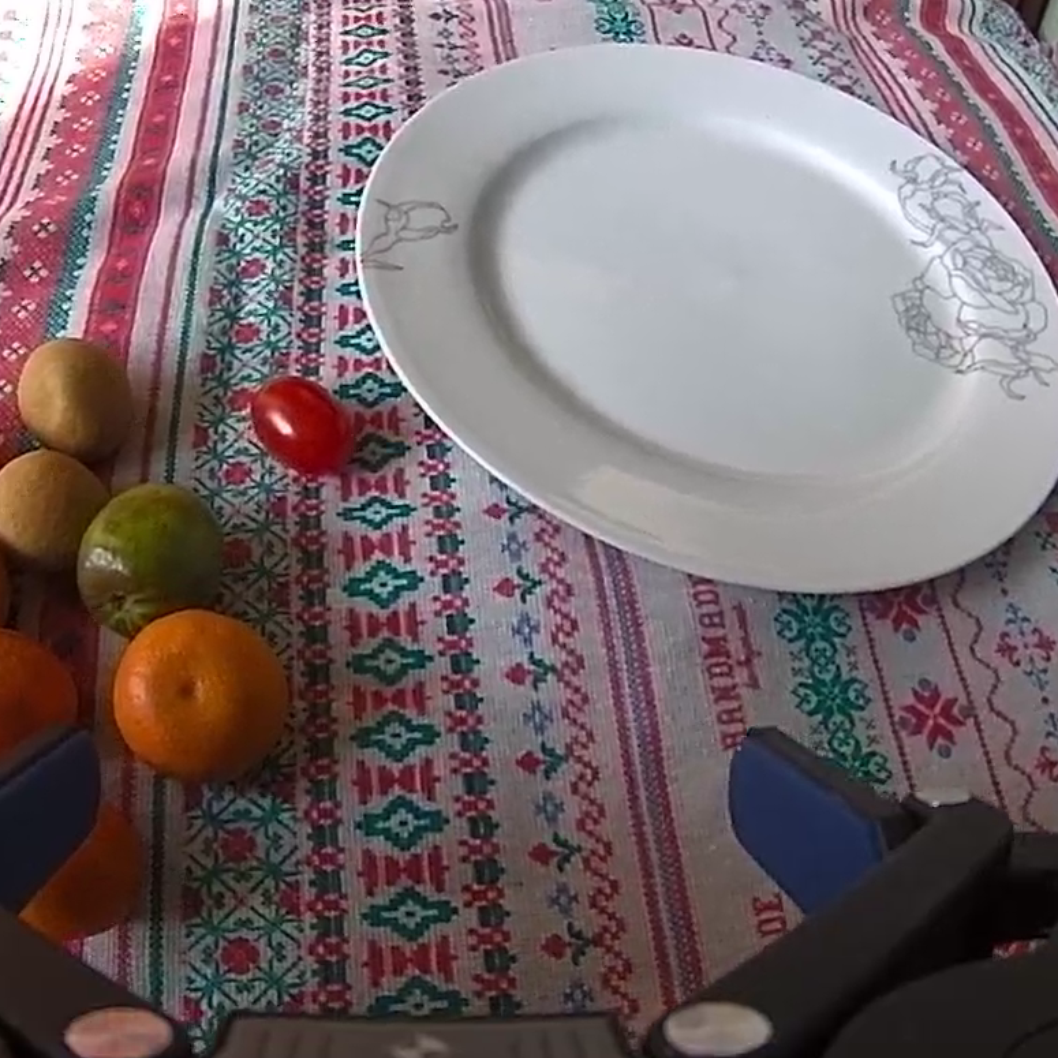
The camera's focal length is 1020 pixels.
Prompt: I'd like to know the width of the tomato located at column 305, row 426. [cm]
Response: 2.6 cm

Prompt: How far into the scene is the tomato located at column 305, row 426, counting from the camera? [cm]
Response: 22.9 cm

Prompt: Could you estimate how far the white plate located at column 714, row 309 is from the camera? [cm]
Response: 26.2 cm

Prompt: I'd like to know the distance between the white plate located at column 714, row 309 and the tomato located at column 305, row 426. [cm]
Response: 11.6 cm

